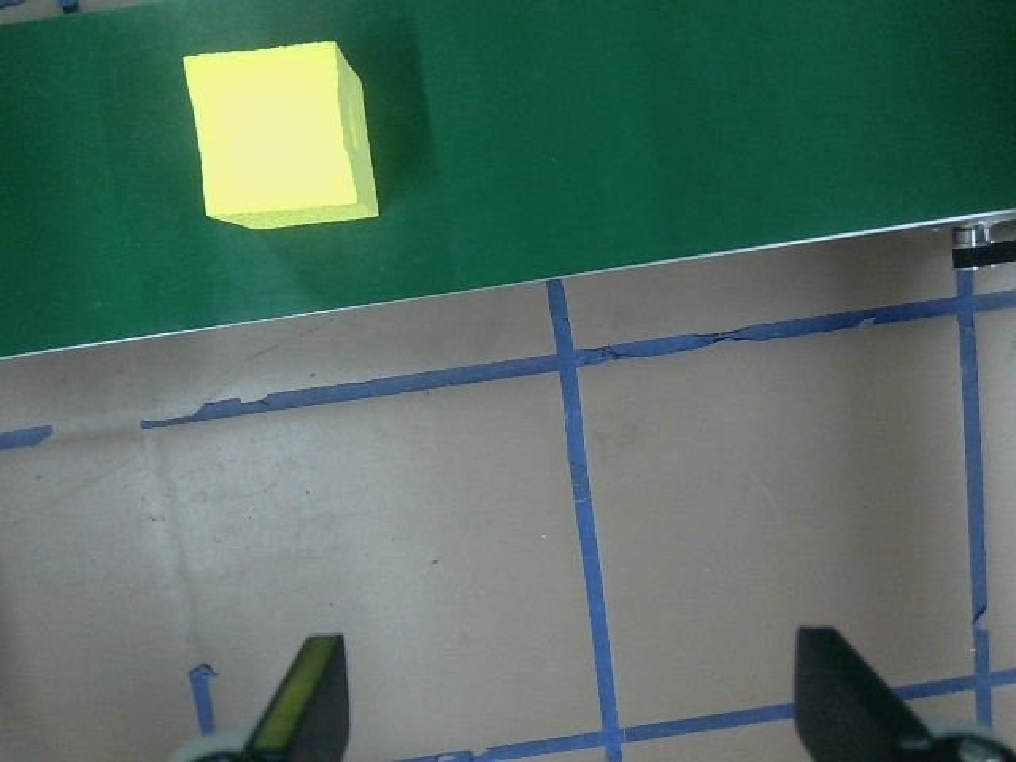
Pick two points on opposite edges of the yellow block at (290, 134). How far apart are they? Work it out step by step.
Real size: about 7.2 cm
Endpoints: (198, 147), (365, 125)
Size in pixels = sqrt((365 - 198)^2 + (147 - 125)^2) = 168 px
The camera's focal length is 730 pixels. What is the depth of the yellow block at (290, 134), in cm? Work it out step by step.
Distance = focal length * real size / size in pixels = 730 * 7.2 / 168 = 31.3 cm
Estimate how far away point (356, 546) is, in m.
0.45
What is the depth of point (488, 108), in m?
0.35
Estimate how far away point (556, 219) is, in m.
0.35
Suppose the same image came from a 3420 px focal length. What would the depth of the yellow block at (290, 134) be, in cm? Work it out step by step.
Distance = focal length * real size / size in pixels = 3420 * 7.2 / 168 = 146.6 cm
